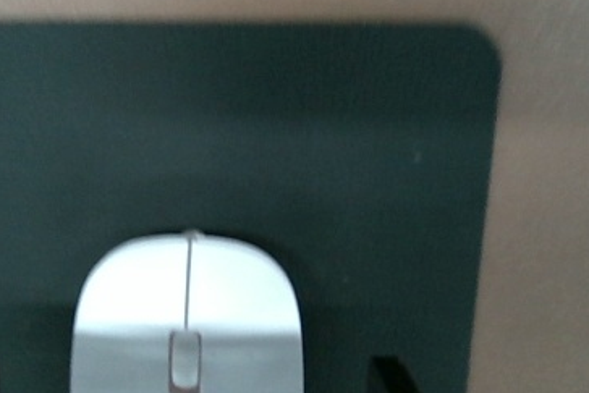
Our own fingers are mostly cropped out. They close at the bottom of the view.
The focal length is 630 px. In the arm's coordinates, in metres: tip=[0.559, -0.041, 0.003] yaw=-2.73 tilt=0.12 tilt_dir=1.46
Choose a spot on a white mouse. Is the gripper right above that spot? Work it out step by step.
White mouse: pixel (188, 382)
Spot straight below the gripper: (182, 391)
Error right in the image ≈ 0.003 m
Error up in the image ≈ 0.007 m
Image right, in the arm's axes = (cos(yaw), sin(yaw)) = (cos(-2.73), sin(-2.73)) = (-0.916, -0.400)
Image up, in the arm's axes = (-sin(yaw), cos(yaw)) = (0.400, -0.916)
Move = error right × image right + error up × image up = 0.003 × (-0.916, -0.400) + 0.007 × (0.400, -0.916) = (0.000, -0.008) m
Goal = tip + move = (0.559, -0.041) + (0.000, -0.008) = (0.559, -0.049) m
Distance to move = √(0.000² + (-0.008)²) = 0.008 m
Lined up (within 0.02 m)? 0.008 < 0.02, so yes
